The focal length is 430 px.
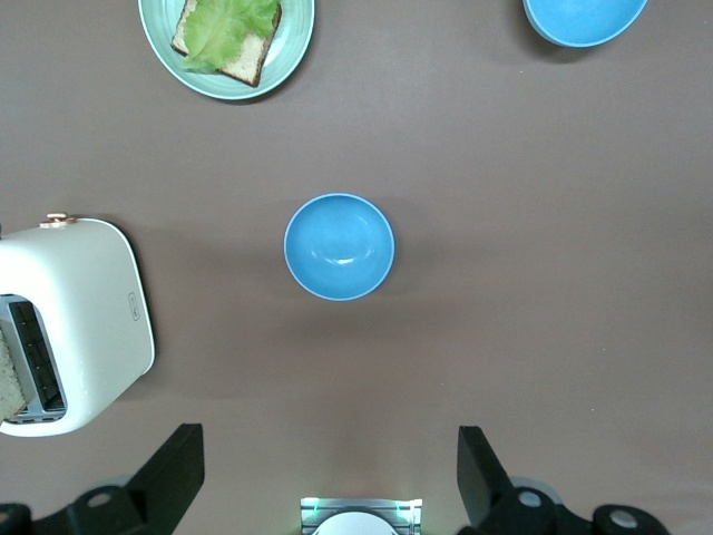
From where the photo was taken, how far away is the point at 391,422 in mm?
646

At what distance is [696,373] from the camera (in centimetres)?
61.0

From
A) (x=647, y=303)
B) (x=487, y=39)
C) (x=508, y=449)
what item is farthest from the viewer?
(x=508, y=449)

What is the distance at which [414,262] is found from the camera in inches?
22.70

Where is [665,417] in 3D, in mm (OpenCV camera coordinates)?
(451, 214, 631)

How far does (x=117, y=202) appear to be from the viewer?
0.565 meters

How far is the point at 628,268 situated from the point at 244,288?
51.8 cm

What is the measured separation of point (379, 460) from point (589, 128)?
549mm

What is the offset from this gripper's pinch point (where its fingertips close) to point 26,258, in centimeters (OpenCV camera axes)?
(-32.4, -7.7, 26.4)

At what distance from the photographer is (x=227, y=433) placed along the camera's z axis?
0.661 meters

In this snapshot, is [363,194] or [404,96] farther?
[363,194]

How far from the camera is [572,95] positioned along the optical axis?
0.512 metres

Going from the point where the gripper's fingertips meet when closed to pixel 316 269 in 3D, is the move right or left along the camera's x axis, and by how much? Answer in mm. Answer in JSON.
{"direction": "left", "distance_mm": 46}

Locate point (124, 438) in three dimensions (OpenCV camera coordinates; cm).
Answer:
(-37.0, 26.1, 67.1)

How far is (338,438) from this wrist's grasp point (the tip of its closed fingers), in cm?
52.9

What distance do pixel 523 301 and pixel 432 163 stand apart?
225 millimetres

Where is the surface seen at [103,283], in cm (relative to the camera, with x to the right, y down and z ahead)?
(-30.4, 1.3, 50.8)

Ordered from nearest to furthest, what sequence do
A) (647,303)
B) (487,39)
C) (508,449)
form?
(487,39), (647,303), (508,449)

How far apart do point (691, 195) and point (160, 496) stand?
2.145 feet

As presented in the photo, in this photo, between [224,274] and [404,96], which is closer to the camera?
[404,96]

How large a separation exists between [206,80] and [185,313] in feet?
1.015

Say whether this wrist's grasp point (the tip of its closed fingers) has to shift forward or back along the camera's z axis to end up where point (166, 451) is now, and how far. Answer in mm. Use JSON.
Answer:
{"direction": "back", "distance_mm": 36}

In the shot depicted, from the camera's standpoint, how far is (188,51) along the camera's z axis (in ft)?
1.616

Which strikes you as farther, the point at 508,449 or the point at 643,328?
the point at 508,449

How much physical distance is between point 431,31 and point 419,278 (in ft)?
0.980

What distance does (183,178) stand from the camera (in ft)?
1.818

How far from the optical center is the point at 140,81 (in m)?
0.521
